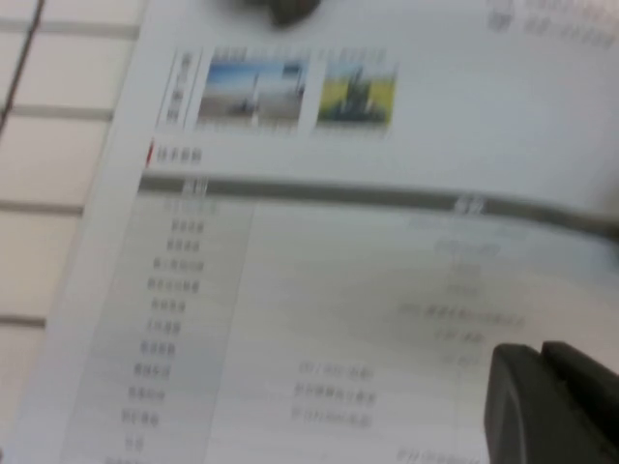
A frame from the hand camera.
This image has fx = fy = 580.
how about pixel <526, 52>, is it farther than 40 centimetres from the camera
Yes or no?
no
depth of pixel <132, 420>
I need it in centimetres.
roughly 18.8 centimetres
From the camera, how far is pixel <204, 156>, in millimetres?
roughly 221 millimetres
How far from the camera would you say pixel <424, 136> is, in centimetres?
roughly 21.5 centimetres
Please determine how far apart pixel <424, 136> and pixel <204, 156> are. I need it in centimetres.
roughly 8.2 centimetres
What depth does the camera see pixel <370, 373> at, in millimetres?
roughly 188 millimetres
